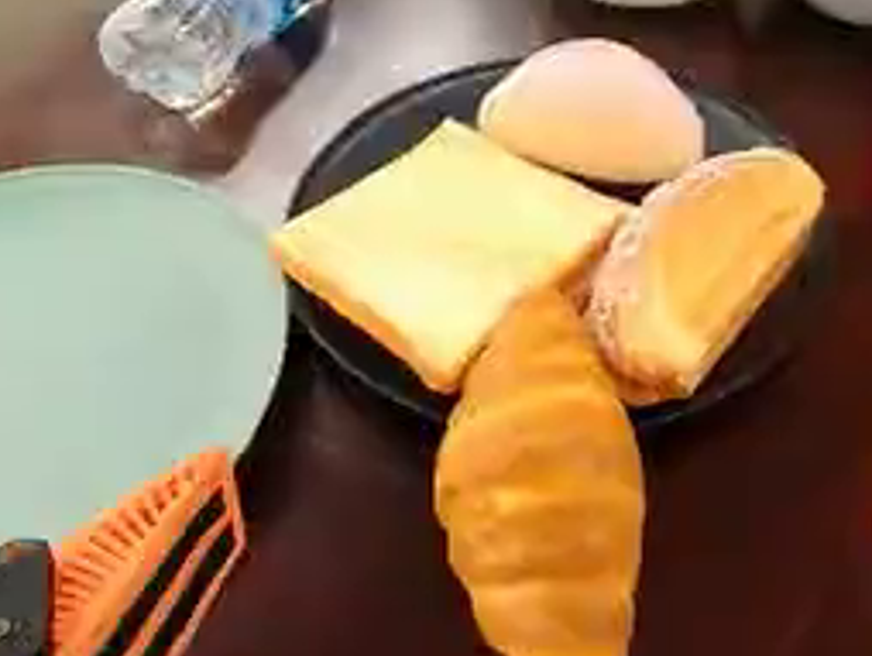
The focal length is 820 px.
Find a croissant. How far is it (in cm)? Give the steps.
Pixel: (547, 547)
Endpoints: (444, 534), (642, 479)
Span in pixels = sqrt((642 - 444)**2 + (534 - 479)**2) = 205 px
Real span ~ 6.5 cm
Distance = focal length * real span / span in pixels = 820 * 6.5 / 205 = 26.0 cm
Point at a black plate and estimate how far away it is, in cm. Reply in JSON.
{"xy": [760, 348], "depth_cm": 33.9}
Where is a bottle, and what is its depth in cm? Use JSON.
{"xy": [211, 12], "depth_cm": 46.9}
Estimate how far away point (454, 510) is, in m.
0.259
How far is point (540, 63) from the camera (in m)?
0.408
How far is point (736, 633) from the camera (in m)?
0.270
